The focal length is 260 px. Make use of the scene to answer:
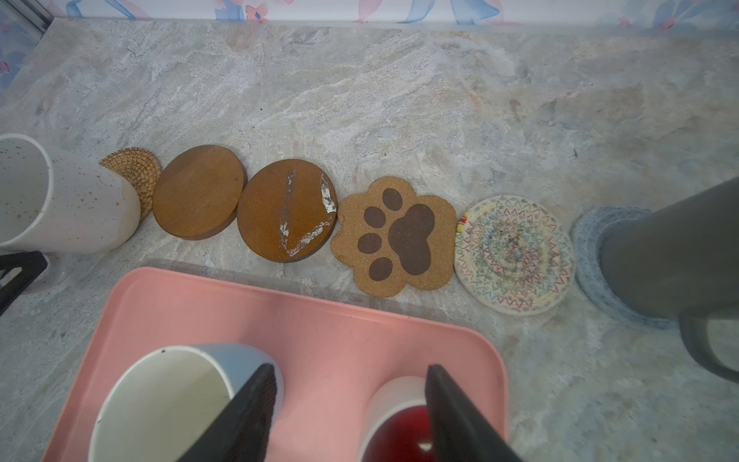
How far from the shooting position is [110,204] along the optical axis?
10.91 inches

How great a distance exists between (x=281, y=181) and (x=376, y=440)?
23.9cm

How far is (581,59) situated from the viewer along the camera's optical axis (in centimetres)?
31.2

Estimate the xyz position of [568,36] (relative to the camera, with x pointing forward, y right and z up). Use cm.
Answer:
(32.5, 27.1, 22.8)

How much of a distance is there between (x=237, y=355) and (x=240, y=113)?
0.950ft

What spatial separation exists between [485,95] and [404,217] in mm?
179

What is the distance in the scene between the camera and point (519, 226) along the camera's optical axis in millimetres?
253

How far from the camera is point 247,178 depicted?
311mm

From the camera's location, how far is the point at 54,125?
0.373 m

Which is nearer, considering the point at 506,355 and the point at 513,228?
the point at 506,355

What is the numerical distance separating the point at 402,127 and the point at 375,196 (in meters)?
0.092

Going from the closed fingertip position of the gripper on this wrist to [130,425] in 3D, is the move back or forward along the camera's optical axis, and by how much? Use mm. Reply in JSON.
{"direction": "forward", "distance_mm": 61}

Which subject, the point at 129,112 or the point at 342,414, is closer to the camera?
the point at 342,414

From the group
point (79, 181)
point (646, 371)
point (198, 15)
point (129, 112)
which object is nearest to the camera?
point (646, 371)

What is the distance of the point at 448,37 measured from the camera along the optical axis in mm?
347

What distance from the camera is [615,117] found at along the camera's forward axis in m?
0.284

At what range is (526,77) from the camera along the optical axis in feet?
1.029

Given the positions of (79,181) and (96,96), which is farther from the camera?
(96,96)

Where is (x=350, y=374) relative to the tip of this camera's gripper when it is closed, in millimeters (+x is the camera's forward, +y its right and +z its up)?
(137, -2, -69)

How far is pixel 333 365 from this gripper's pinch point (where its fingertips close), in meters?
0.156

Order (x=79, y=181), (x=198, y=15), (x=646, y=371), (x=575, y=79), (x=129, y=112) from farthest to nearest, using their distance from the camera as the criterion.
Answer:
(x=198, y=15), (x=129, y=112), (x=575, y=79), (x=79, y=181), (x=646, y=371)

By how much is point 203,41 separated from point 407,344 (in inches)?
19.22

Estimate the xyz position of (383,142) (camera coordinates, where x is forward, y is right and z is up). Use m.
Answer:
(0.307, 0.037, 0.098)

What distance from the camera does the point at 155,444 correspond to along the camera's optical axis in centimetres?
16.7

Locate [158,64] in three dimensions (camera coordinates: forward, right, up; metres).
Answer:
(0.390, -0.292, 0.234)

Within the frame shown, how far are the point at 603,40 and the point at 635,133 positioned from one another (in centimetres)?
12.7

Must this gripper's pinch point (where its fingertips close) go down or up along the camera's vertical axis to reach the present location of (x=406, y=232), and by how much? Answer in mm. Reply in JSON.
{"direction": "up", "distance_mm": 50}
